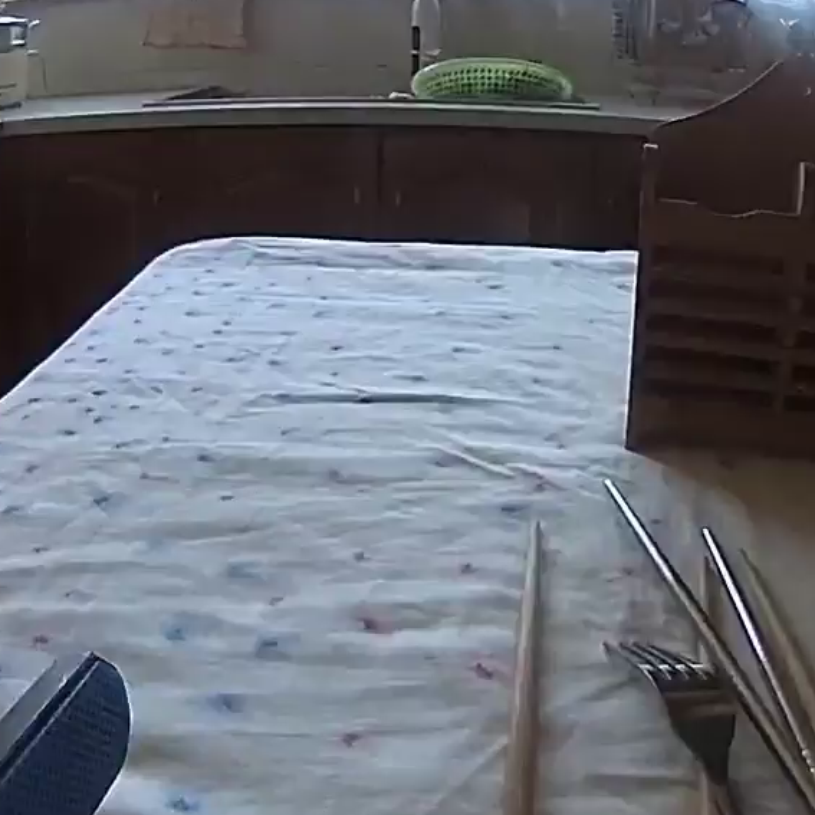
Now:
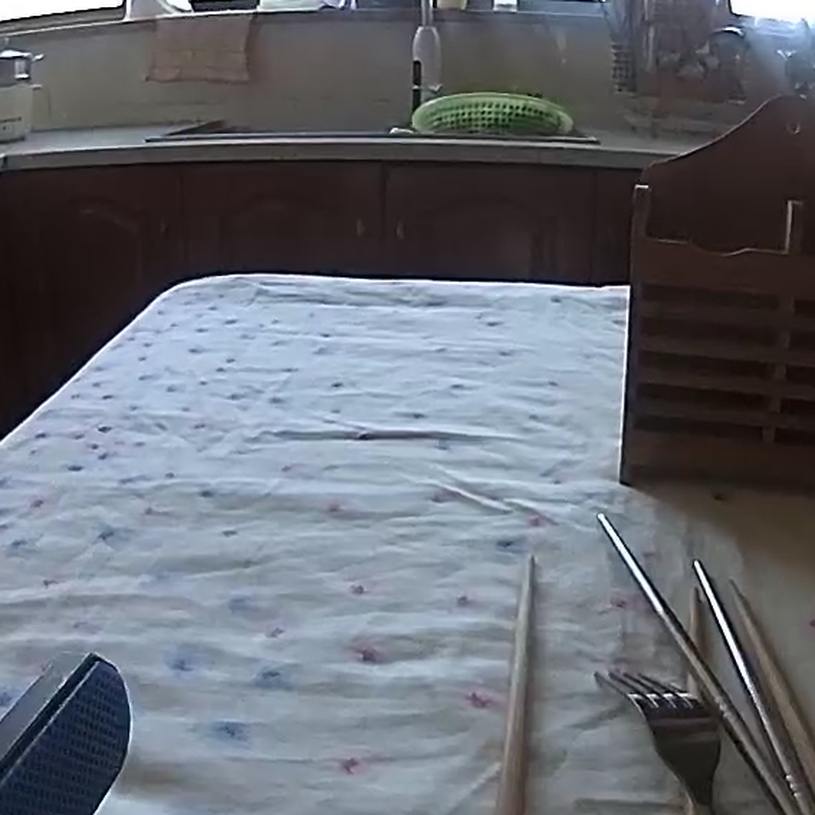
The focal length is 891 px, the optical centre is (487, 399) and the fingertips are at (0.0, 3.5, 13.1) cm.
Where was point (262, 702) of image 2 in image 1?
[260, 673]
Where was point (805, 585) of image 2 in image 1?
out of view
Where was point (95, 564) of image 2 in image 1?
[89, 530]
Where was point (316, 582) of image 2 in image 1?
[317, 549]
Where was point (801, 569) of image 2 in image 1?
[812, 539]
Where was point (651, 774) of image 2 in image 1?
[664, 747]
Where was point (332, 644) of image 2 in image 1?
[333, 613]
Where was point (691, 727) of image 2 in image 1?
[704, 699]
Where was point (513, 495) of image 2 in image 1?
[518, 459]
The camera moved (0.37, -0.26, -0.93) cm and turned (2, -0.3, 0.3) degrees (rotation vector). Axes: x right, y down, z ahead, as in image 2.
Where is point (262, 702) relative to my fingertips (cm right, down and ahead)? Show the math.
Same point in image 1: (260, 673)
Lens distortion: too large to triangulate
Estimated depth ≈ 26.0 cm
Right of the camera ≈ -7.0 cm
Down from the camera ≈ 9.4 cm
Offset = (right, down, depth) - fingertips = (-7.0, 9.4, 26.0) - (0.0, 3.5, 13.1) = (-7.0, 5.9, 12.9) cm
Is that point where the fingertips would close? no
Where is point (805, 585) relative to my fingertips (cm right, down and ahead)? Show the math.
Same point in image 1: out of view, so can't triangulate
Estimated depth ≈ 33.2 cm
Right of the camera ≈ 12.6 cm
Down from the camera ≈ 7.4 cm
Offset = (right, down, depth) - fingertips = (12.6, 7.4, 33.2) - (0.0, 3.5, 13.1) = (12.6, 3.9, 20.1) cm
Is that point where the fingertips would close? no
